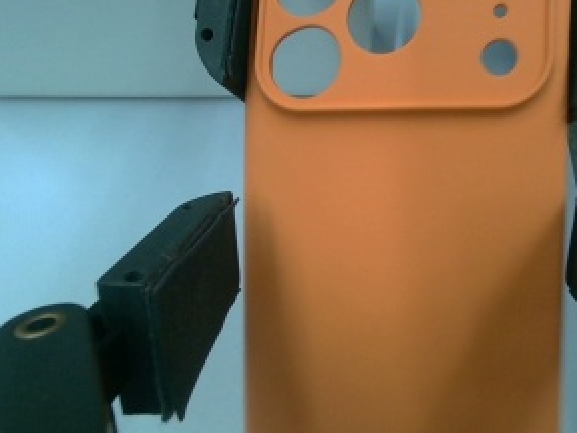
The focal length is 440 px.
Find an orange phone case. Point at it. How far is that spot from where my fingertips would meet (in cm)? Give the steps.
Where the fingertips would meet: at (393, 220), depth ≈ 11.4 cm
Orange phone case: at (407, 166), depth ≈ 9.0 cm
Ahead = object depth - fingertip depth = 9.0 - 11.4 = -2.4 cm
Right of the fingertips ≈ 0.1 cm
Down from the fingertips ≈ -1.3 cm
Distance = √(ahead² + right² + down²) = √((-2.4)² + 0.1² + (-1.3)²) = 2.7 cm
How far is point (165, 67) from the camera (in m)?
0.247
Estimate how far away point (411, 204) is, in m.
0.090
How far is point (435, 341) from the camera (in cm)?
9.1
